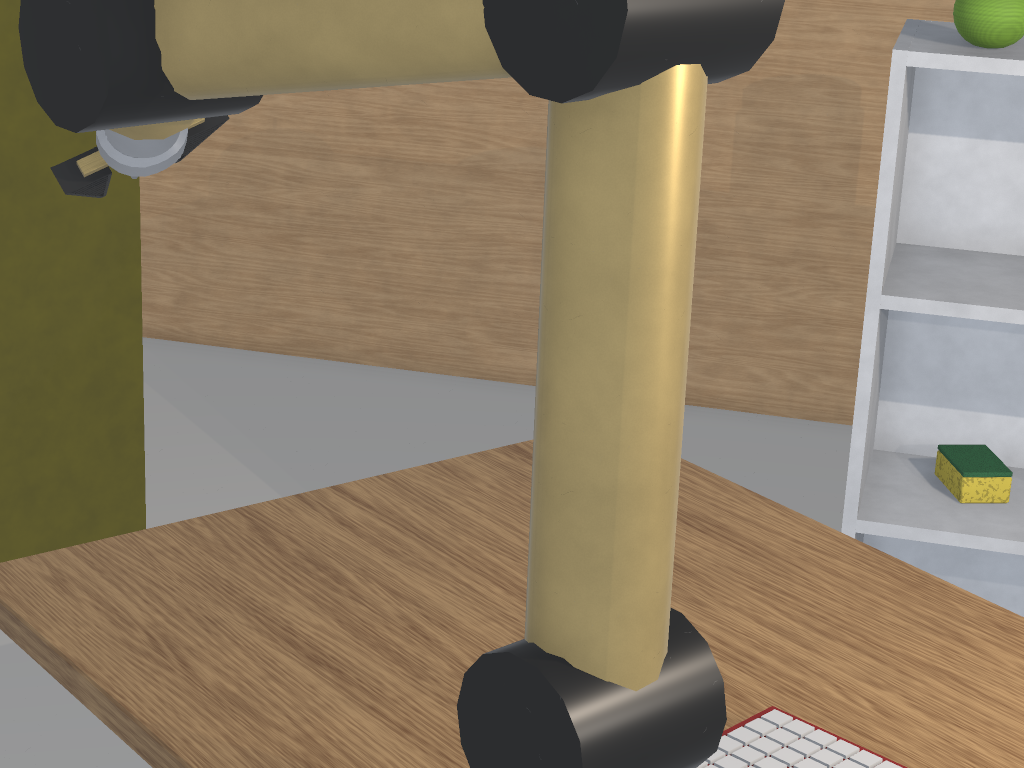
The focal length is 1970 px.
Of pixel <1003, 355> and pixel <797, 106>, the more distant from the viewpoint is pixel <797, 106>.
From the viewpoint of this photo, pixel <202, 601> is 1.57 m away.
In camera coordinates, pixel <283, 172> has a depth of 4.23 m.
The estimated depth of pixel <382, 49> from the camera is 1.09 m.
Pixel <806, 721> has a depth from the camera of 1.39 m.
